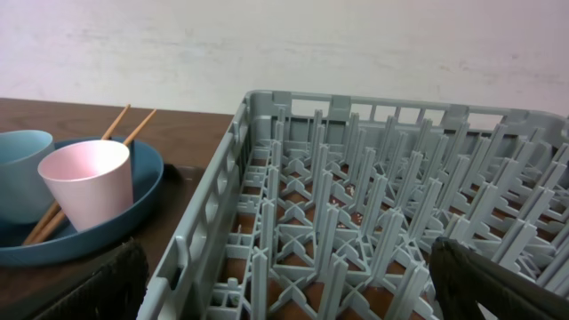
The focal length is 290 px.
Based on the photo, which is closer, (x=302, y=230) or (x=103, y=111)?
(x=302, y=230)

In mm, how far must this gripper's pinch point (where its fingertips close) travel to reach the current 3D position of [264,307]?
144

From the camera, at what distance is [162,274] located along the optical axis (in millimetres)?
169

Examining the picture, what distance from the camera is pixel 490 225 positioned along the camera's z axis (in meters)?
0.360

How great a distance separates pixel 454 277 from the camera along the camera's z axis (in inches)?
2.99

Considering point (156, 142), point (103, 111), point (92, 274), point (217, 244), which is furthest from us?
point (103, 111)

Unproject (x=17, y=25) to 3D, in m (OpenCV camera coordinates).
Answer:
(-0.510, -0.257, 0.552)

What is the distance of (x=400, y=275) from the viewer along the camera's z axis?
0.890 feet

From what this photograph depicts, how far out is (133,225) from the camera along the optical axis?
0.993ft

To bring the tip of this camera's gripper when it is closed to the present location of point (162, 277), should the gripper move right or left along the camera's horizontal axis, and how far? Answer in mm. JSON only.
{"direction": "left", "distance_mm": 67}

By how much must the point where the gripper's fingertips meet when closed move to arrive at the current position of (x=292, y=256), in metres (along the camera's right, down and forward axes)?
(0.010, 0.064, 0.197)

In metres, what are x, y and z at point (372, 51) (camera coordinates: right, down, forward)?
(0.169, -0.202, 0.540)

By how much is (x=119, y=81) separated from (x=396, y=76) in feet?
1.844

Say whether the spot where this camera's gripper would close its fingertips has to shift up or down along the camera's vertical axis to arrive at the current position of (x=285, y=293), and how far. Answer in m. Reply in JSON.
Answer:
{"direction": "down", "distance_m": 0.079}

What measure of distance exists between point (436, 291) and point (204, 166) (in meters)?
0.396

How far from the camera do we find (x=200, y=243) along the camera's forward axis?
0.226 m

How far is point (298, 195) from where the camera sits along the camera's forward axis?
1.235ft

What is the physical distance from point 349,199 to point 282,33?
340 mm

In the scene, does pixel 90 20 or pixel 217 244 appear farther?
pixel 90 20

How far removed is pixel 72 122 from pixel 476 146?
0.701 m

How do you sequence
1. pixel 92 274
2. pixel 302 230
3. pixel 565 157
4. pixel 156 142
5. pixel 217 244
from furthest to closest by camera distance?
1. pixel 156 142
2. pixel 565 157
3. pixel 302 230
4. pixel 217 244
5. pixel 92 274

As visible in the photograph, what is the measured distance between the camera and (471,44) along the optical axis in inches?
20.68

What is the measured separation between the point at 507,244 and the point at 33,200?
484 millimetres

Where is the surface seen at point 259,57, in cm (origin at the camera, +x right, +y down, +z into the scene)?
(-4.4, -19.5, 55.6)

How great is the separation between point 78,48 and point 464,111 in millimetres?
718

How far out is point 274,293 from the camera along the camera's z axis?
25.3 cm

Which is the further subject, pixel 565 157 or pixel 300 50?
pixel 300 50
